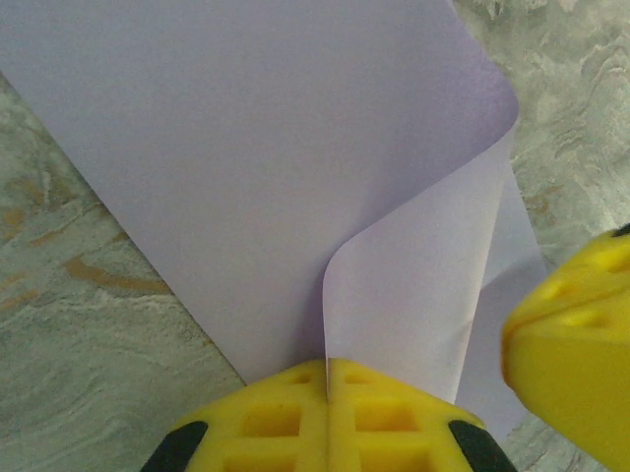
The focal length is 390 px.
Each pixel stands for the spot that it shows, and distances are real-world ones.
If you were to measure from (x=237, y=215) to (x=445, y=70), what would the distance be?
69mm

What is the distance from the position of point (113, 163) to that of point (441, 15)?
89 millimetres

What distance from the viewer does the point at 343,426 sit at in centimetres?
6.1

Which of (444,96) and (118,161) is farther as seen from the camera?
(444,96)

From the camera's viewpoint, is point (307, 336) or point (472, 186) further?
point (472, 186)

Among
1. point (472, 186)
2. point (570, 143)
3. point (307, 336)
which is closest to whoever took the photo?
point (307, 336)

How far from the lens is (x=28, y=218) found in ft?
0.21

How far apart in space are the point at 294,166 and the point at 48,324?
0.182ft

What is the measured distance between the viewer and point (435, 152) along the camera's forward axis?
10.4 cm

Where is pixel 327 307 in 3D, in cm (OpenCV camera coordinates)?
(0.2, 1.7, 9.2)

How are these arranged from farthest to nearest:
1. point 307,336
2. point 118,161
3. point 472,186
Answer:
point 472,186 → point 307,336 → point 118,161

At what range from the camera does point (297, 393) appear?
0.07 m

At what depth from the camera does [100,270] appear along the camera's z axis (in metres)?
0.07

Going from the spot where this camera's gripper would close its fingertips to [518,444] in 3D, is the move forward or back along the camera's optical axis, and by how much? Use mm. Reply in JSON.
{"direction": "forward", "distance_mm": 43}

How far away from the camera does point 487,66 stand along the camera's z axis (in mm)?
111

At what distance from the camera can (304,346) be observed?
0.09 meters

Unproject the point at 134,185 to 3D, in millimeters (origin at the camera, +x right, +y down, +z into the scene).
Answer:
(-34, -10, 71)

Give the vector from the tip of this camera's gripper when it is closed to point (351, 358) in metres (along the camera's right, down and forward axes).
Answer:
(0.007, -0.004, 0.004)

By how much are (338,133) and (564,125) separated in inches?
3.57

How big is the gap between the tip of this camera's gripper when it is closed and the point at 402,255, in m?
0.04

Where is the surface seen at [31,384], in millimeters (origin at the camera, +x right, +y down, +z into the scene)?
(-50, 26, 67)

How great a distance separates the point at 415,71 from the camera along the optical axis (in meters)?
0.10

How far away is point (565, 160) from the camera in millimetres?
133

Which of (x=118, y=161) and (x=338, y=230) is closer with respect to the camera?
(x=118, y=161)

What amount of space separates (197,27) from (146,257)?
45mm

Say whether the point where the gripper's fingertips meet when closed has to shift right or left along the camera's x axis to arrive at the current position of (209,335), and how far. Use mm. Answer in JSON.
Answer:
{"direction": "left", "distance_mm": 24}
